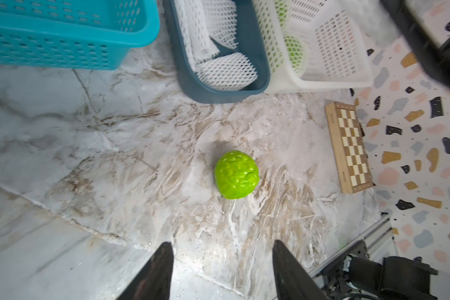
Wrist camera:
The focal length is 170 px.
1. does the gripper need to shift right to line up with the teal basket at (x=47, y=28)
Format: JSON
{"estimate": false}
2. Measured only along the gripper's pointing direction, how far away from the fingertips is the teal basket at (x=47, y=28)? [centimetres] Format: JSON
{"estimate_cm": 9.5}
